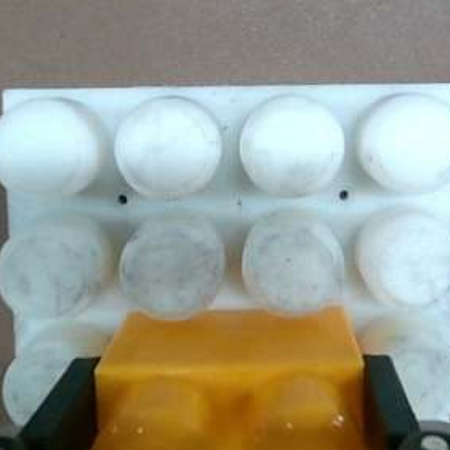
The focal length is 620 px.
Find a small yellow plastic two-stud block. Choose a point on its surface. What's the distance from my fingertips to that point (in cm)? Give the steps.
Where the fingertips would meet: at (233, 382), depth ≈ 16.4 cm
Small yellow plastic two-stud block: at (229, 423), depth ≈ 14.0 cm
Forward = object depth − fingertip depth = 14.0 − 16.4 = -2.4 cm
Right of the fingertips ≈ 0.1 cm
Down from the fingertips ≈ 0.0 cm
Distance = √(forward² + right² + down²) = √((-2.4)² + 0.1² + 0.0²) = 2.4 cm
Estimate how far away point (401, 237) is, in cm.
16.2
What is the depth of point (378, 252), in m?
0.163
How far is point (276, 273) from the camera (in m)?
0.161
